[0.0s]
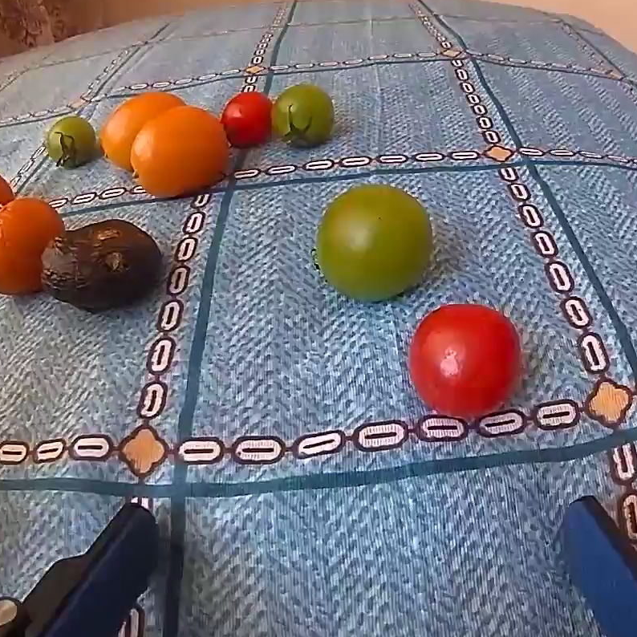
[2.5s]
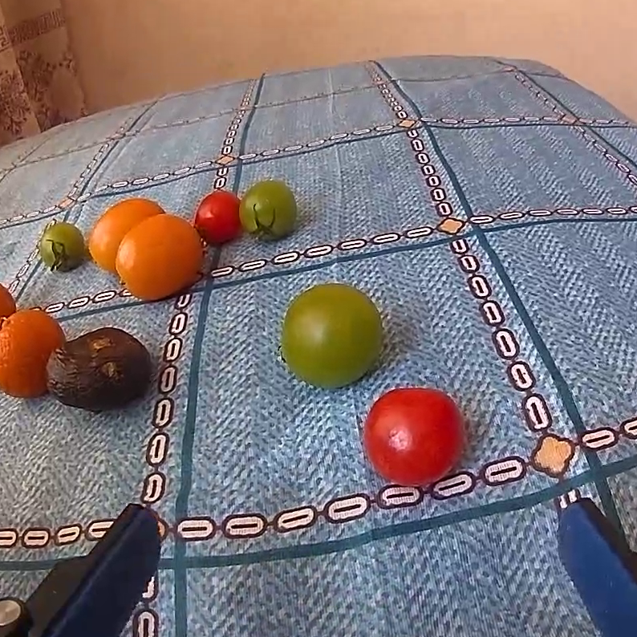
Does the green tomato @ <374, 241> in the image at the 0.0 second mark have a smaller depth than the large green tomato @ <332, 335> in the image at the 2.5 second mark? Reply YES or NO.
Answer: YES
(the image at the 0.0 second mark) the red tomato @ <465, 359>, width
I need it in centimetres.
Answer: 2.8cm
